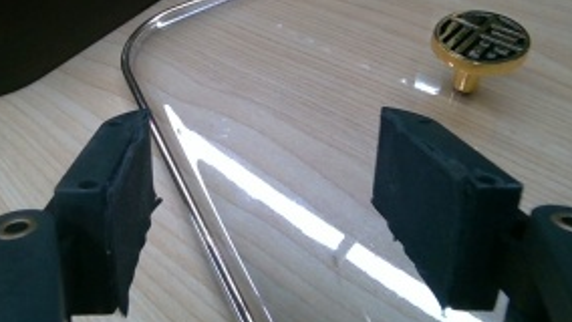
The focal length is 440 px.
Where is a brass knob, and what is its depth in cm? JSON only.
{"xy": [480, 43], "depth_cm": 16.0}
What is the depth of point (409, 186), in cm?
8.5
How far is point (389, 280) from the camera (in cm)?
13.6
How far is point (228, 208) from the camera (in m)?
0.162
